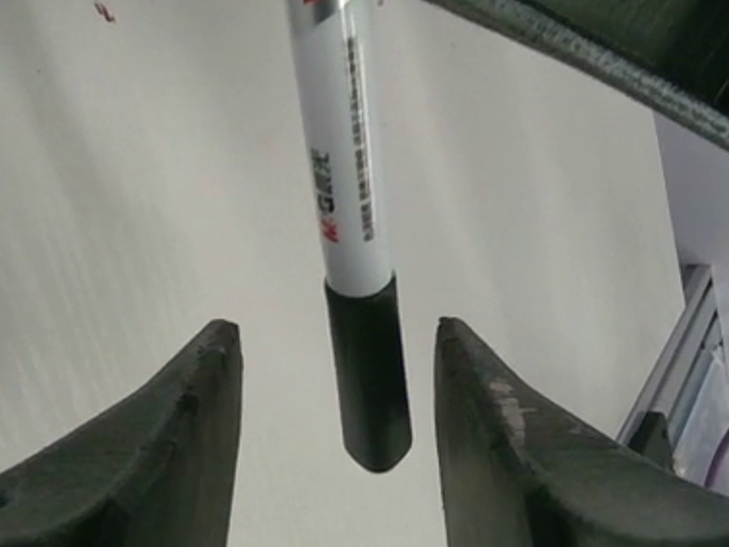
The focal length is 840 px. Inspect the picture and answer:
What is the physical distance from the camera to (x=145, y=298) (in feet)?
0.697

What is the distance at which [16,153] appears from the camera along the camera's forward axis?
7.22 inches

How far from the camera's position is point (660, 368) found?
575mm

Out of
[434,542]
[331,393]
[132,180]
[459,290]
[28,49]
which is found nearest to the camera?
[28,49]

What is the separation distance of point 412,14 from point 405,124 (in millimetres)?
46

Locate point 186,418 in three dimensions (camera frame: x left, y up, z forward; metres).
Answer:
(0.021, -0.017, 0.099)

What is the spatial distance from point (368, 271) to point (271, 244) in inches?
5.48

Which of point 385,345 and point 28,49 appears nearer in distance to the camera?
point 385,345

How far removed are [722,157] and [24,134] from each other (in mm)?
608

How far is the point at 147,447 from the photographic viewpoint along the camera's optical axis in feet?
0.295

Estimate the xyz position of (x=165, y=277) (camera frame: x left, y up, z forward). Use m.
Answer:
(0.052, -0.001, 0.218)

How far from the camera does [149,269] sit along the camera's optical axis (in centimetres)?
21.3

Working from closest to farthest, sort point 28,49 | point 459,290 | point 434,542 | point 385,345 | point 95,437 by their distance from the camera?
point 95,437
point 385,345
point 28,49
point 434,542
point 459,290

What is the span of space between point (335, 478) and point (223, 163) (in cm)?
10.9

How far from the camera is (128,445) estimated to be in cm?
9.0

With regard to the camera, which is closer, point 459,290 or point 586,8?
point 586,8

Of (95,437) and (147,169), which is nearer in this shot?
(95,437)

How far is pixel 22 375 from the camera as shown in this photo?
0.601ft

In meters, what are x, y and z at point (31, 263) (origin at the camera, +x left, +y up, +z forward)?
(0.075, 0.002, 0.186)

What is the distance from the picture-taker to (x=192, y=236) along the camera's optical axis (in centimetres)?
22.7

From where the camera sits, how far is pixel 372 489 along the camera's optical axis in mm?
293

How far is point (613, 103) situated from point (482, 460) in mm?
465

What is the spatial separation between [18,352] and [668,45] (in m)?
0.145
